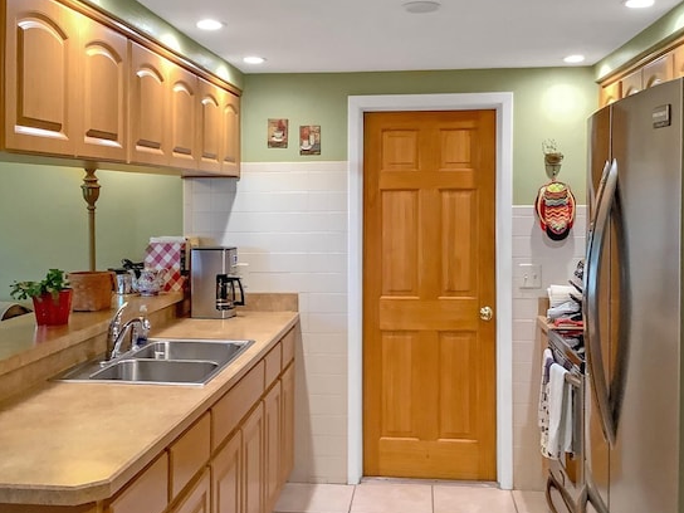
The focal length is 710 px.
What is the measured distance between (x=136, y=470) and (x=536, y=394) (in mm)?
2641

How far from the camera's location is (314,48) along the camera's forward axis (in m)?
3.29

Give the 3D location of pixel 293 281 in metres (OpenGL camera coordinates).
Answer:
(-0.27, -0.14, -3.95)

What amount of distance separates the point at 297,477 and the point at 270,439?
0.86 metres

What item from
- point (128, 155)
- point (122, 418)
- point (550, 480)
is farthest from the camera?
point (550, 480)

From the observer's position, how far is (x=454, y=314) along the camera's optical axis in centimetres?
394

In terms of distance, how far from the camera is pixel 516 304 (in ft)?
12.5

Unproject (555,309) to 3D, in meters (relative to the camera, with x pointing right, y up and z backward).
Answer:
(1.01, -0.25, -3.40)

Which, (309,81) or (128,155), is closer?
(128,155)

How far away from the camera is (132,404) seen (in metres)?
2.12

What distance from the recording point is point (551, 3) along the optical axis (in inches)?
102

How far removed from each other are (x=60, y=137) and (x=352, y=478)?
102 inches

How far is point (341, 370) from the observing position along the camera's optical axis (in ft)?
12.9

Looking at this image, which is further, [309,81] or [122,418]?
[309,81]

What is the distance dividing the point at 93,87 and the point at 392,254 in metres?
2.09

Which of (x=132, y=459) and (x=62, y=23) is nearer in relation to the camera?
(x=132, y=459)

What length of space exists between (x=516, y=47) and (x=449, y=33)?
445 millimetres

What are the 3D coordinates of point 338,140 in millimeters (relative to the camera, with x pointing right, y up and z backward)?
(-17, 633, -3884)

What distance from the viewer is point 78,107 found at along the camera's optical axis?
7.08 feet

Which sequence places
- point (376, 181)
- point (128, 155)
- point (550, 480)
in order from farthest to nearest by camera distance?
point (376, 181)
point (550, 480)
point (128, 155)

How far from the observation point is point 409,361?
400 centimetres

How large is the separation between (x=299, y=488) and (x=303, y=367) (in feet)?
2.13

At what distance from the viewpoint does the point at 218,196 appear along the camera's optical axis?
3.97 meters
